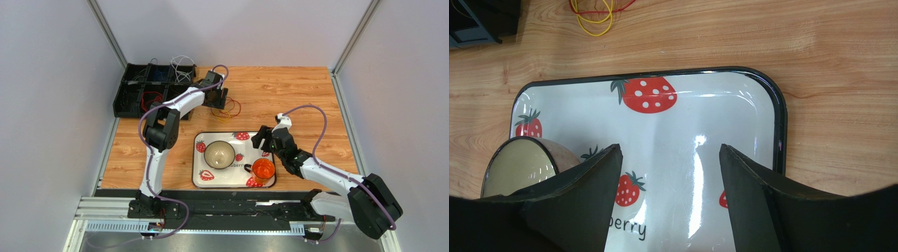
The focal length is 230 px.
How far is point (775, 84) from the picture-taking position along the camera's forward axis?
6.93 inches

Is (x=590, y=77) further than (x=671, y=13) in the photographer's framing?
Yes

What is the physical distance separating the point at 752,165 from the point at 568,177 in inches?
3.11

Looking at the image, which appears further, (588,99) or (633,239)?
(588,99)

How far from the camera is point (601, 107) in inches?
10.64

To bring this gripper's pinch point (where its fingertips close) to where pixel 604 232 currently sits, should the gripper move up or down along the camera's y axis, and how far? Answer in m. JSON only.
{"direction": "down", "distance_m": 0.037}

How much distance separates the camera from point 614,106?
26.2cm

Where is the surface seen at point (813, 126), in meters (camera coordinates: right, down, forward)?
(0.112, 0.000, 0.177)

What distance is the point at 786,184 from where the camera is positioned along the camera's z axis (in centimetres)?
8.0

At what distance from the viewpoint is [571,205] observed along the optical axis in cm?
7.7

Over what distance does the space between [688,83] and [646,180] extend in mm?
108

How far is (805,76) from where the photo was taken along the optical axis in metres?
0.182

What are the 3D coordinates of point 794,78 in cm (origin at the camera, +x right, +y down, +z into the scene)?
(10.3, -3.9, 18.5)

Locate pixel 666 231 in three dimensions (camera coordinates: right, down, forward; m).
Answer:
(-0.004, 0.104, 0.221)

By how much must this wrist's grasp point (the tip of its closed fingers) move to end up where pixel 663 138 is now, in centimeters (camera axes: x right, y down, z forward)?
(-0.7, -0.4, 8.2)

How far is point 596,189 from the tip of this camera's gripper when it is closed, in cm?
6.0

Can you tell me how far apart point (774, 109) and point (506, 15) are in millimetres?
408

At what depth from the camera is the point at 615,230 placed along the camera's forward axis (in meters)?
0.248

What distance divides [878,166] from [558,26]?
1.279 feet

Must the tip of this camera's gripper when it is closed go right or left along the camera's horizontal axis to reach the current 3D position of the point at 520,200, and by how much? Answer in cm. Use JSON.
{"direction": "left", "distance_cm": 3.8}

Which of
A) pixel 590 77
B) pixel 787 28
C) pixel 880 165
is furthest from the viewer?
pixel 590 77

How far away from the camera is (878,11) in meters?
0.166

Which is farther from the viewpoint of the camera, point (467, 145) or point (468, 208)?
point (467, 145)

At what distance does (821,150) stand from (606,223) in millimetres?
164

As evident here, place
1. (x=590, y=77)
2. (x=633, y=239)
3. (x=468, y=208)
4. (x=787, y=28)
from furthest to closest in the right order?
1. (x=590, y=77)
2. (x=633, y=239)
3. (x=787, y=28)
4. (x=468, y=208)

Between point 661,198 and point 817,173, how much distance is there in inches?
5.47

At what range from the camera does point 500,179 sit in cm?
25.5
